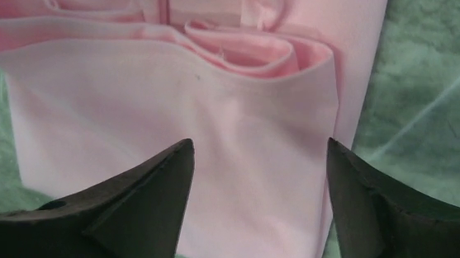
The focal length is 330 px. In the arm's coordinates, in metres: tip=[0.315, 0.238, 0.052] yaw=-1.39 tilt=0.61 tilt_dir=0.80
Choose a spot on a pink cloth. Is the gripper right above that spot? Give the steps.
Pink cloth: pixel (222, 30)
Where the gripper would land: (276, 127)
Error right in the image ≈ -0.032 m
Error up in the image ≈ 0.047 m
Image right, in the arm's axes = (cos(yaw), sin(yaw)) = (cos(-1.39), sin(-1.39)) = (0.180, -0.984)
Image up, in the arm's axes = (-sin(yaw), cos(yaw)) = (0.984, 0.180)
Move = error right × image right + error up × image up = -0.032 × (0.180, -0.984) + 0.047 × (0.984, 0.180) = (0.040, 0.040) m
Target = tip + move = (0.315, 0.238) + (0.040, 0.040) = (0.355, 0.278) m
Distance to move = √(0.040² + 0.040²) = 0.057 m
Lined up (within 0.02 m)? 0.057 ≥ 0.02, so no
